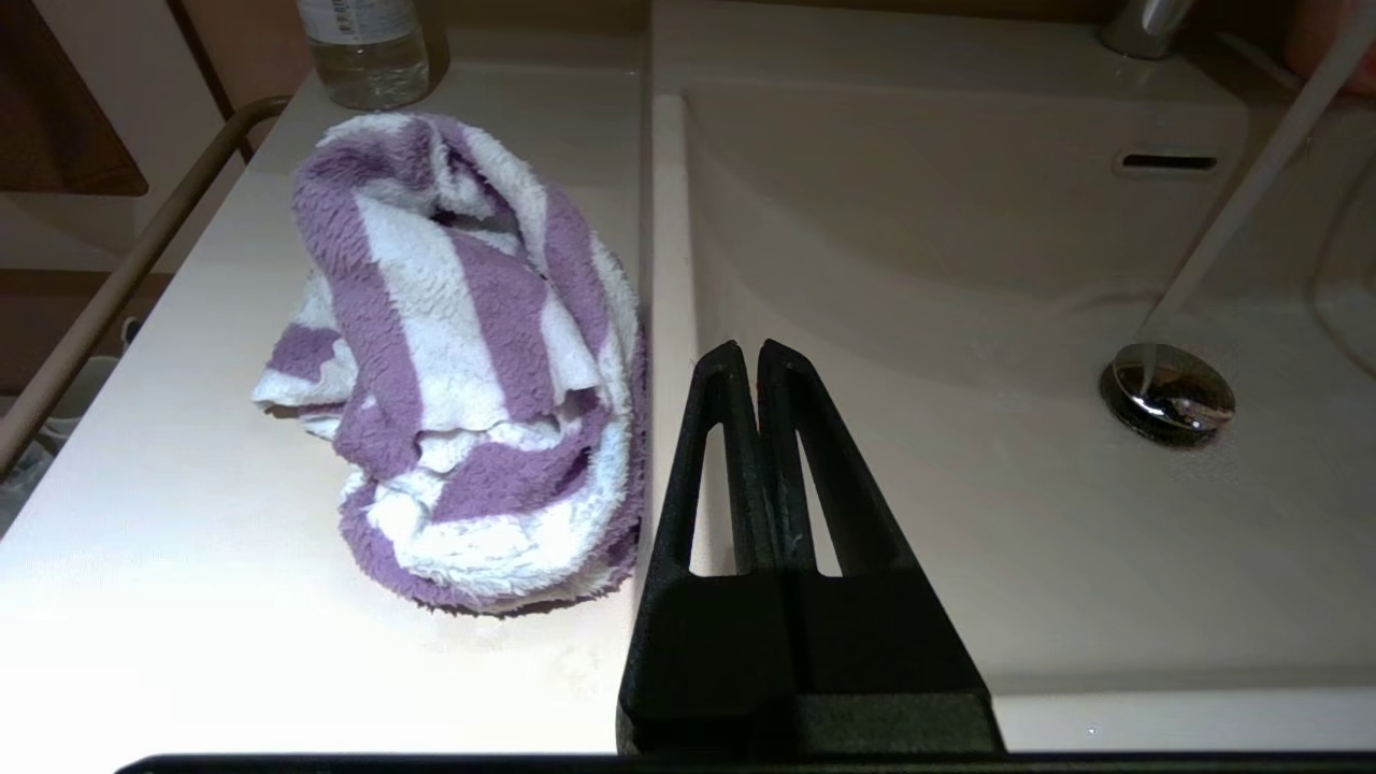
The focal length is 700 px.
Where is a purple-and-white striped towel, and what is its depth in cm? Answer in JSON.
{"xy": [462, 355], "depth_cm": 22.2}
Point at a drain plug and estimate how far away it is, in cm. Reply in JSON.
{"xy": [1172, 389], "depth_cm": 34.7}
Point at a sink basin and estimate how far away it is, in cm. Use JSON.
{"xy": [968, 270], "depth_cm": 40.9}
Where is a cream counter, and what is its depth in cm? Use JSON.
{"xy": [162, 538], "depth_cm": 23.5}
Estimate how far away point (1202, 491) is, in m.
0.324
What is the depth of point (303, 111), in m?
0.426
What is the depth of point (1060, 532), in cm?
30.3
